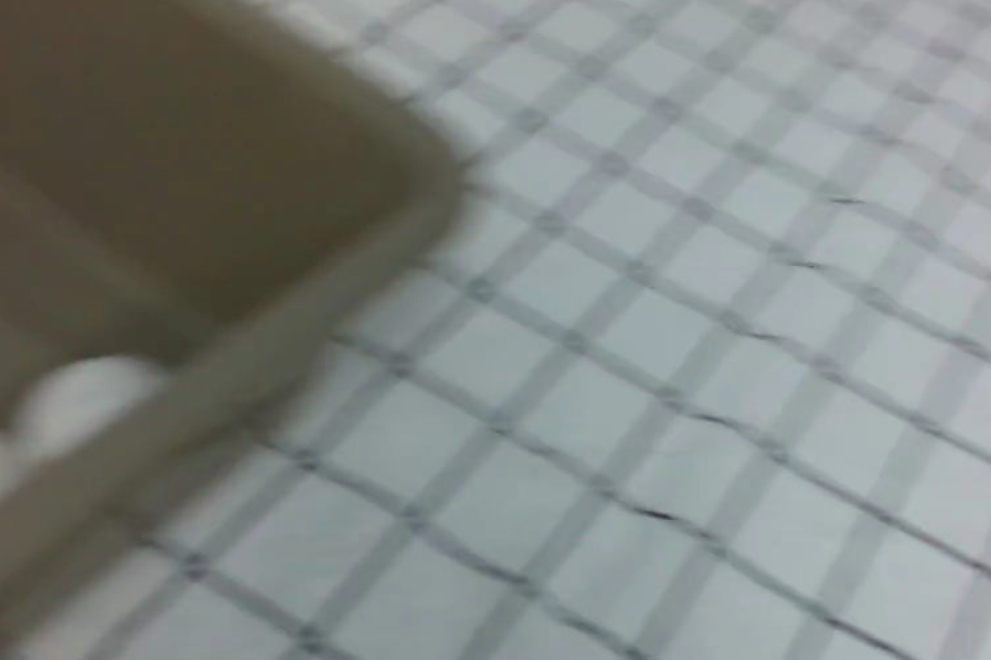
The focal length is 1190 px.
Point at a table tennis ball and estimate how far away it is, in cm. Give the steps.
Position in the image: (89, 392)
Endpoints: (18, 442), (138, 358)
Apparent size = √((138 − 18)² + (442 − 358)²) = 146 px
True size ≈ 3.8 cm
Distance = focal length × true size ÷ apparent size = 1190 × 3.8 ÷ 146 = 31.0 cm
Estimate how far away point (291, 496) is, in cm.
34.9
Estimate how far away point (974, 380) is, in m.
0.435
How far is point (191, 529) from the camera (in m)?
0.335
